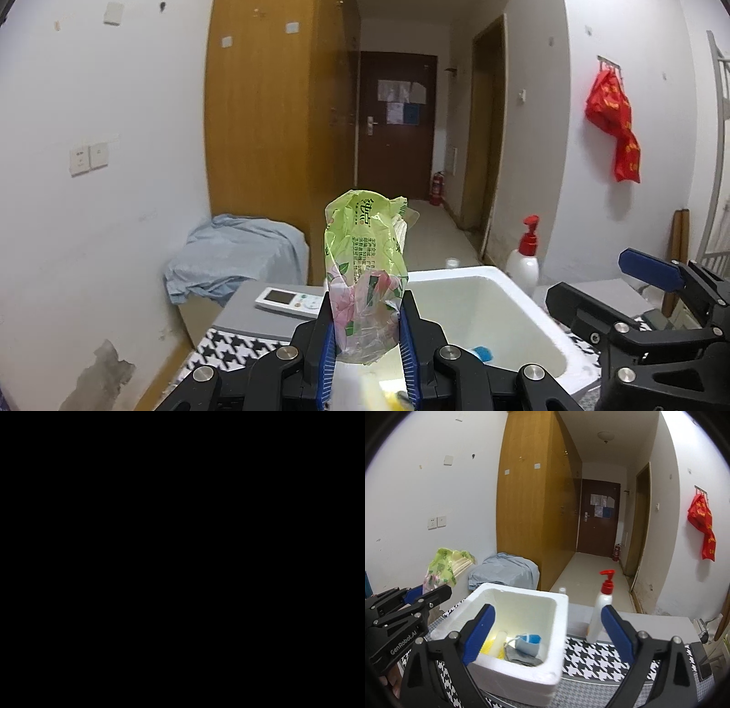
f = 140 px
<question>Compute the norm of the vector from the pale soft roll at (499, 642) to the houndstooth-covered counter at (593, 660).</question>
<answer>21.8 centimetres</answer>
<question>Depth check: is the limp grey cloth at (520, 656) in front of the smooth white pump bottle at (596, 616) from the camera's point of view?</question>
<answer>yes</answer>
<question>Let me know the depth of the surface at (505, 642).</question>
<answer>24.3 centimetres</answer>
